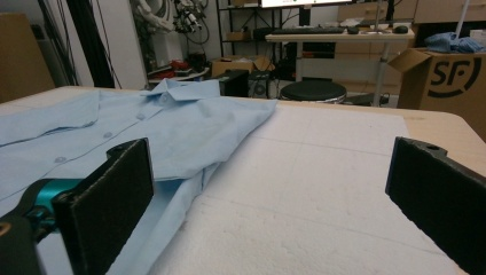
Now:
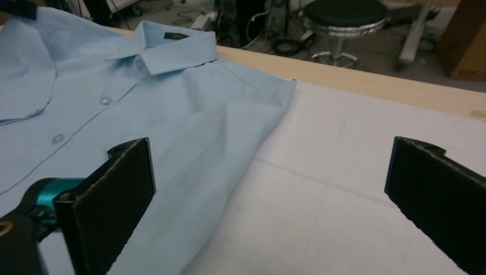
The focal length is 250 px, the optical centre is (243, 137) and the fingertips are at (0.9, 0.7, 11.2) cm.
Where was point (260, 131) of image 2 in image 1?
[255, 121]
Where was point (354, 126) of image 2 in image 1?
[319, 120]
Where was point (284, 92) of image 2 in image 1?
[270, 104]
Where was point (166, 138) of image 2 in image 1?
[188, 129]
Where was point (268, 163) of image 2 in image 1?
[261, 137]
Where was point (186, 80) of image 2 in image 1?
[199, 106]
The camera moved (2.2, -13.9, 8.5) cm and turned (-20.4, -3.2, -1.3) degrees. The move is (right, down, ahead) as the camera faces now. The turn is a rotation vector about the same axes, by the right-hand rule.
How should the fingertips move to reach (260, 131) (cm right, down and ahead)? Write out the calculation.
Same point in image 1: (255, 121)
Lens distortion: small
Corrected for the turn = (255, 121) rotated by (20.4, 3.2, 1.3) degrees = (272, 26)
Disparity in y = 26 - 131 = -105 px
Pixels from centre = 26 - 137 = -111 px
Depth = (focal length * move down - pixels from centre * move ahead) / disparity = (250 * (-13.9) - (-111) * 8.5) / (-105) = (-3475 - (-943.5)) / (-105) = -2531.5 / (-105) = 24.1 cm
Right of the camera = (x - centre x) * depth / focal length = (260 - 243) * 24.1 / 250 = 1.6 cm
Down from the camera = (y - centre y) * depth / focal length = (131 - 137) * 24.1 / 250 = -0.6 cm
Offset = (right, down, depth) - fingertips = (1.6, -0.6, 24.1) - (0.9, 0.7, 11.2) = (0.7, -1.3, 12.9) cm
Between the fingers? no
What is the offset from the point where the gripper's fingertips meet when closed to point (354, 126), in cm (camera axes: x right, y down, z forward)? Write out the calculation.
Same point in image 1: (319, 120)
Lens distortion: small
Corrected for the turn = (319, 120) rotated by (20.4, 3.2, 1.3) degrees = (344, 25)
Disparity in y = 25 - 126 = -101 px
Pixels from centre = 25 - 137 = -112 px
Depth = (focal length * move down - pixels from centre * move ahead) / disparity = (250 * (-13.9) - (-112) * 8.5) / (-101) = (-3475 - (-952)) / (-101) = -2523 / (-101) = 25.0 cm
Right of the camera = (x - centre x) * depth / focal length = (354 - 243) * 25.0 / 250 = 11.1 cm
Down from the camera = (y - centre y) * depth / focal length = (126 - 137) * 25.0 / 250 = -1.1 cm
Offset = (right, down, depth) - fingertips = (11.1, -1.1, 25.0) - (0.9, 0.7, 11.2) = (10.2, -1.8, 13.8) cm
Between the fingers? no
